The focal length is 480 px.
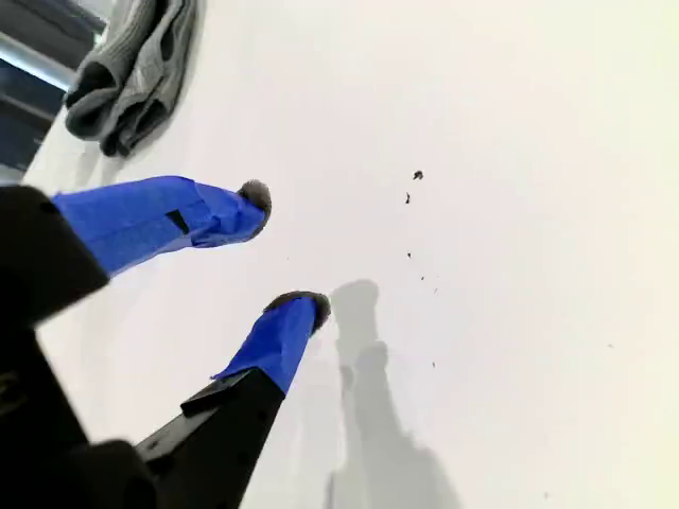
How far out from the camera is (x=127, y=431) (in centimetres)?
22.6

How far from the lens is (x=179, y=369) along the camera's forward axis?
21.4 centimetres

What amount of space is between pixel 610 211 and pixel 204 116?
22.7cm

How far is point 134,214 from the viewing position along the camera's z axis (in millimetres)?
88

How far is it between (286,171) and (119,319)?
5.32 inches

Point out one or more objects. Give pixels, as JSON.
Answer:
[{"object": "towel", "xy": [133, 64]}]

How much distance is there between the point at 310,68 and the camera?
0.226 meters

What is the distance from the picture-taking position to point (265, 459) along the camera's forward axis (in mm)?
168

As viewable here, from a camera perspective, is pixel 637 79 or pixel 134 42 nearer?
pixel 637 79

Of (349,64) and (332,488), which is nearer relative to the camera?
(332,488)

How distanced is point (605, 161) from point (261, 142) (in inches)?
6.06

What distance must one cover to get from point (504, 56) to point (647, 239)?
0.077 m

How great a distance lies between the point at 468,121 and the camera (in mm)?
157

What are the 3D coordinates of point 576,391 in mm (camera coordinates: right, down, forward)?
(54, 32, 112)

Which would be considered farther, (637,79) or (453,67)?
(453,67)

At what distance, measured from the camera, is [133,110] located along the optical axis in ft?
1.125

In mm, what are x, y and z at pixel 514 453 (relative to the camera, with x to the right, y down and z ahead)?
(41, 49, 117)

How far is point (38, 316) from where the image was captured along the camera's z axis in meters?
0.065
